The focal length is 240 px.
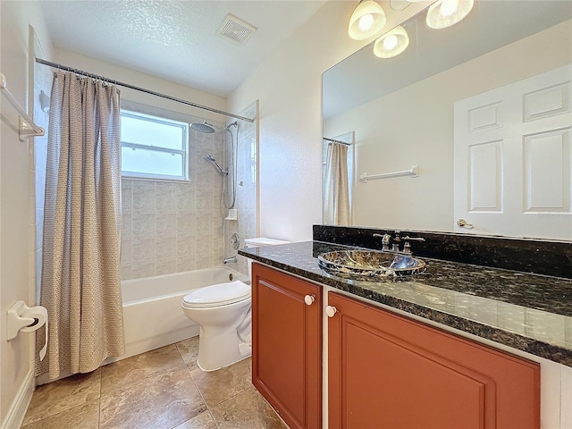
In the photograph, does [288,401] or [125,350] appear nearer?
[288,401]

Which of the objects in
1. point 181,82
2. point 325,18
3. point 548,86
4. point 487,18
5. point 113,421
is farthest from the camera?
point 181,82

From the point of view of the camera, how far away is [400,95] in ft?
4.13

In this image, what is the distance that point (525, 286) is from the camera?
2.28 feet

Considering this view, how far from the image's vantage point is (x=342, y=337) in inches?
31.3

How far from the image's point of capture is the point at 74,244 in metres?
1.51

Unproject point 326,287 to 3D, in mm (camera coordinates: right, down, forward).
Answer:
(150, 268, 876)

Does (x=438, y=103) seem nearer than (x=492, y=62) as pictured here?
No

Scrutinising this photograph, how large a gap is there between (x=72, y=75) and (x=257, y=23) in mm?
1314

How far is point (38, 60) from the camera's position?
57.6 inches

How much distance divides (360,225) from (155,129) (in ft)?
7.79

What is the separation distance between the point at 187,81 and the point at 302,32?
1380mm

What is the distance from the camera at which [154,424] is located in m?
1.21

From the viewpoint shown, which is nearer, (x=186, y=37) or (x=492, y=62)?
(x=492, y=62)

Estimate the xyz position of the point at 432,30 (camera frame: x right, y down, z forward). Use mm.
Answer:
(691, -869, 1127)

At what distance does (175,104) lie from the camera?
2.54m

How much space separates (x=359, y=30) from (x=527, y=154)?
3.40ft

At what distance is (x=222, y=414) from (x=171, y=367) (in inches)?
23.4

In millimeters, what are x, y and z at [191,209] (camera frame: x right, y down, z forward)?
(-1060, -55, 2678)

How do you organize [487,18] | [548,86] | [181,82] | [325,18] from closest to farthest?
[548,86] → [487,18] → [325,18] → [181,82]

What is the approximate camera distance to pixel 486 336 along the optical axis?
0.47 m

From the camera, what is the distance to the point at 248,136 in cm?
243

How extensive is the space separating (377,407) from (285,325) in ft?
1.46
